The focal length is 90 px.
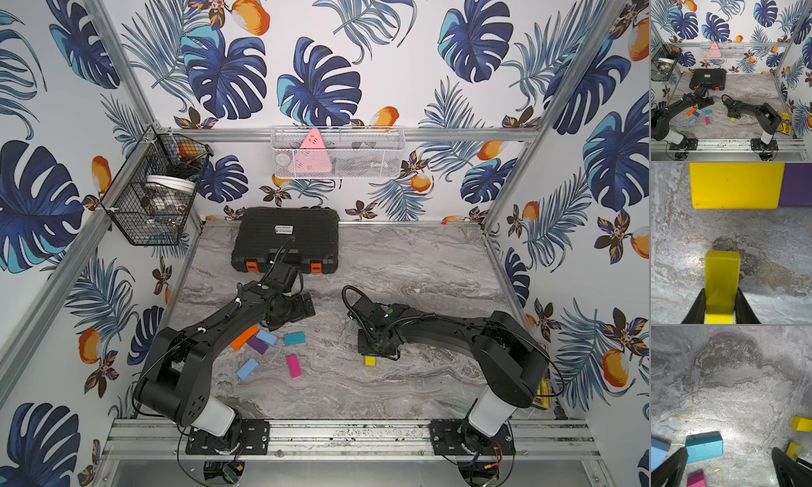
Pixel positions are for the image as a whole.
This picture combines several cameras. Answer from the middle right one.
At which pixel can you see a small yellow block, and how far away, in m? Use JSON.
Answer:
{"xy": [722, 272], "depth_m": 0.077}

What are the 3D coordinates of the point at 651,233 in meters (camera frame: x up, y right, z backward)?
(0.009, -0.083, -0.084)

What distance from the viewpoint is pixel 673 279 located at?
0.327ft

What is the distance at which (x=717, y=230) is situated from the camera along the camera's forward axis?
3.40 inches

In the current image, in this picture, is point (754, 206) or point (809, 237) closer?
point (754, 206)

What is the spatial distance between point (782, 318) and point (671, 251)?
0.149m

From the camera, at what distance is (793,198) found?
65 mm

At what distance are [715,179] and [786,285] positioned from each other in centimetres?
11.7

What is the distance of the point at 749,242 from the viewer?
90 millimetres

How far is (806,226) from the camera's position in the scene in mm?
87

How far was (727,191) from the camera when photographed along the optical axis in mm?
62

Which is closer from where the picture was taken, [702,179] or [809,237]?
[702,179]

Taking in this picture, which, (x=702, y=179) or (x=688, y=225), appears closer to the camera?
(x=702, y=179)

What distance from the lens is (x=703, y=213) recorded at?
81 mm

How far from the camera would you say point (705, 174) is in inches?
2.28

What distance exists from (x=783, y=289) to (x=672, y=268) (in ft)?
0.410

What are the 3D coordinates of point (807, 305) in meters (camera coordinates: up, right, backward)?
(-0.065, 0.083, -0.112)
